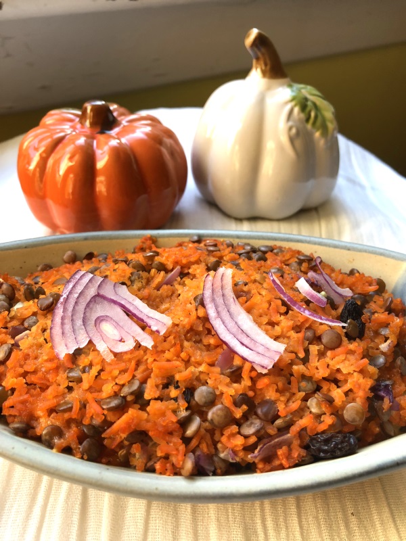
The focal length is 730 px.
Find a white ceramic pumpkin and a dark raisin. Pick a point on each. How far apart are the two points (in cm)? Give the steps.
White ceramic pumpkin: at (266, 142), depth ~ 36.8 cm
Dark raisin: at (332, 445), depth ~ 24.4 cm
Difference across the image ~ 12.3 cm
Depth difference = 36.8 - 24.4 = 12.4 cm
Straight-line distance = sqrt(difference across the image**2 + depth difference**2) = sqrt(12.3**2 + 12.4**2) = 17.5 cm
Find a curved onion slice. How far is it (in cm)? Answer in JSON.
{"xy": [99, 318], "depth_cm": 26.4}
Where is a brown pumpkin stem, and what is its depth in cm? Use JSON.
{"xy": [264, 55], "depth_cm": 36.7}
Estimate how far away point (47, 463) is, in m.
0.235
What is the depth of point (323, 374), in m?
0.257
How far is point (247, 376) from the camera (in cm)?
25.4
